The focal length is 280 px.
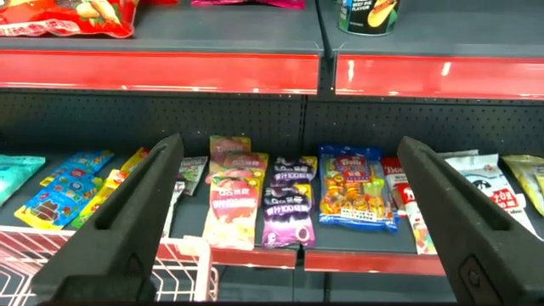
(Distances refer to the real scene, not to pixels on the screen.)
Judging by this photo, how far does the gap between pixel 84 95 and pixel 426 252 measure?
0.863 m

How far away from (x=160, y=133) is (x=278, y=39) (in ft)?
1.860

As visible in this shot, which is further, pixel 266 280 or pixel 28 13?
pixel 266 280

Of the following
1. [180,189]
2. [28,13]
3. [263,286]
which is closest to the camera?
[28,13]

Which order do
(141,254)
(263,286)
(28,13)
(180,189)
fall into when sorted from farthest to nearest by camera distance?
1. (263,286)
2. (180,189)
3. (28,13)
4. (141,254)

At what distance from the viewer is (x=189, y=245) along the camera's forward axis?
13.65 inches

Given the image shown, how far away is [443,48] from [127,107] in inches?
27.35

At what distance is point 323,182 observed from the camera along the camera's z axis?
2.141 ft

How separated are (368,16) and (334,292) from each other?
854 mm

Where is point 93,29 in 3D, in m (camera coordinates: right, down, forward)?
(-0.204, -0.148, 0.309)

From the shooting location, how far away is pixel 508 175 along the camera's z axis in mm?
716

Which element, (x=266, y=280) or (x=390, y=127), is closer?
(x=390, y=127)

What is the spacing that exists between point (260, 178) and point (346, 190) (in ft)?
0.672

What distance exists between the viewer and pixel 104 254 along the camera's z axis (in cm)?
6.9

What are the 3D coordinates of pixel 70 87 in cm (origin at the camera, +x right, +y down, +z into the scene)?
(-22.7, -8.0, 30.5)

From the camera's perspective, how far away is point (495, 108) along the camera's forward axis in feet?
2.163

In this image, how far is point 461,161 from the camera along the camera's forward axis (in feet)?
2.159

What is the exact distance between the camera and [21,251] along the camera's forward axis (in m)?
0.419

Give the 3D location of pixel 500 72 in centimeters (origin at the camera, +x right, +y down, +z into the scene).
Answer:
(21.7, -8.3, 26.2)

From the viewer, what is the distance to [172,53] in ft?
0.926

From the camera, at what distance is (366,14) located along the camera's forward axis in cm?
30.3

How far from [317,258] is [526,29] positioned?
18.81 inches

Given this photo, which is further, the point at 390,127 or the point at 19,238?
the point at 390,127
